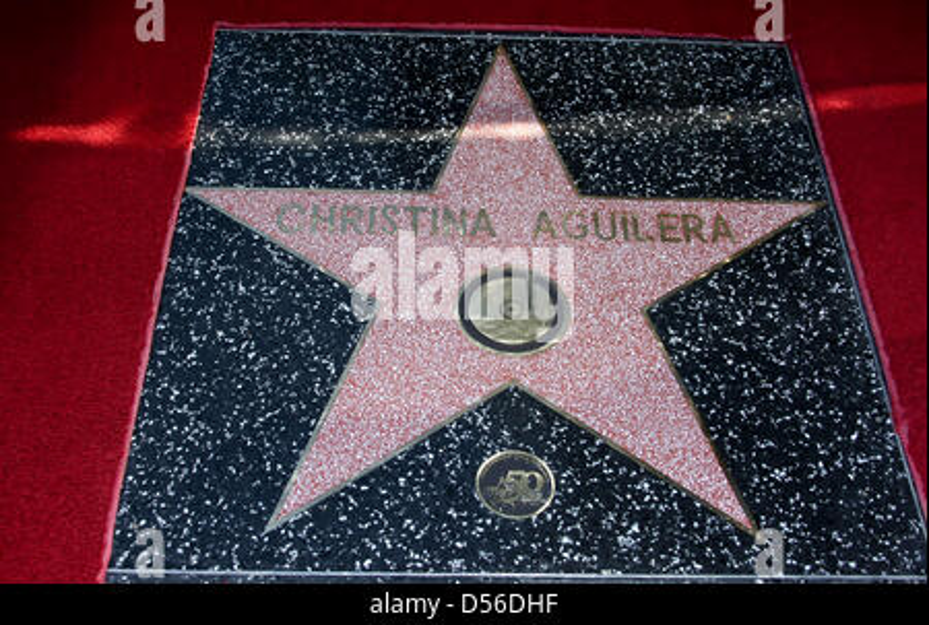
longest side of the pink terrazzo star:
0.8 m
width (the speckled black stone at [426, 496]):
0.9 m
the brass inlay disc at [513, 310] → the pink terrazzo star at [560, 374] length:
0.1 m
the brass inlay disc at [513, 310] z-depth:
1.6 m
